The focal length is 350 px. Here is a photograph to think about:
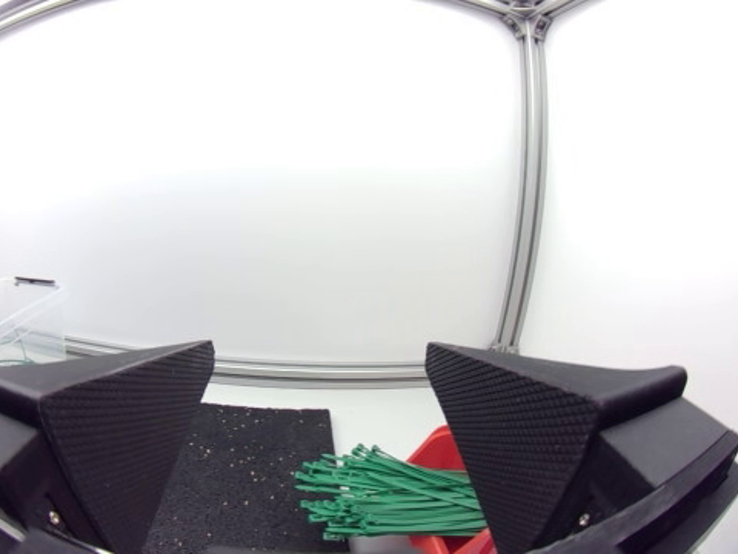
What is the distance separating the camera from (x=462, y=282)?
66.4cm

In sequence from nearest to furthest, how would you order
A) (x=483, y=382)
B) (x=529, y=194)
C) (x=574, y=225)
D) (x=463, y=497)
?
(x=483, y=382) → (x=463, y=497) → (x=574, y=225) → (x=529, y=194)

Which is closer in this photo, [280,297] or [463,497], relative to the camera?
[463,497]

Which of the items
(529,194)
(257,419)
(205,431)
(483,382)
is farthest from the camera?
(529,194)

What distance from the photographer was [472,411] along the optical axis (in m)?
0.08

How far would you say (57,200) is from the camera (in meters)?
0.46

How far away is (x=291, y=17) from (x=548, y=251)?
0.63 metres

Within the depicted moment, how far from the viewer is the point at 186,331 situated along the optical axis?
23.04 inches

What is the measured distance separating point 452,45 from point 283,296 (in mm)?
569

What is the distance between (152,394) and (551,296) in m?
0.65

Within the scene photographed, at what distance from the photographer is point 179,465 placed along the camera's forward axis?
1.148ft

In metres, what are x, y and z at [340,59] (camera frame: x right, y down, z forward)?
(-0.039, -0.371, 0.514)

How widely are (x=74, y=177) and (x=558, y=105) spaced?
922 mm

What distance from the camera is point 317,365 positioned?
62.5 cm

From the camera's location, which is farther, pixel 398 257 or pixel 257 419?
pixel 398 257

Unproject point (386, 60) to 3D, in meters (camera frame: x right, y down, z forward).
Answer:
(0.042, -0.376, 0.530)

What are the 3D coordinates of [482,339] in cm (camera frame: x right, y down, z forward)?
(24.0, 13.1, 70.6)

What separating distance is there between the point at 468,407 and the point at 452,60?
2.140 feet

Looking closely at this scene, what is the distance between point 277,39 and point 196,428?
2.096 ft

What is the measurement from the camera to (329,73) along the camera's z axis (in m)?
0.52

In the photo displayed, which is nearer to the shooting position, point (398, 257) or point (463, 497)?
point (463, 497)

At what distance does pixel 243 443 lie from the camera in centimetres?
42.2

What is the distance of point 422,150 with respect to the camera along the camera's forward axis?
586mm
